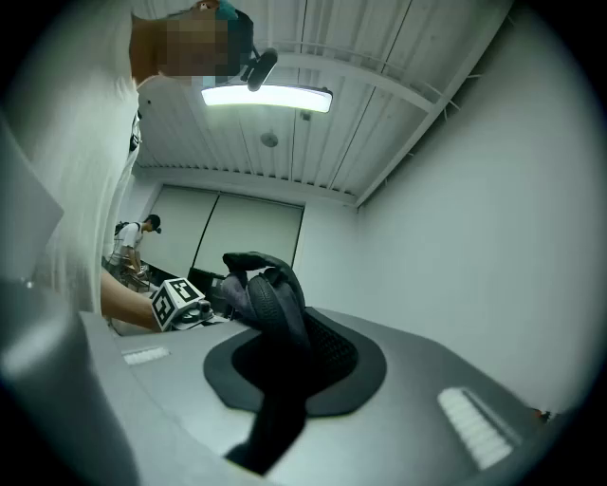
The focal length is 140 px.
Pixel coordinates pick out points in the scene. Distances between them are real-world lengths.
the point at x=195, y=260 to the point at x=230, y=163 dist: 2.20 metres
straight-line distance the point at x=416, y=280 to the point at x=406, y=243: 0.47 metres
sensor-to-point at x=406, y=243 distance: 1.50 metres
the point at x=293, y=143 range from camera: 2.03 metres
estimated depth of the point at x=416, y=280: 1.22 metres
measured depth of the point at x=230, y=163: 2.62 metres
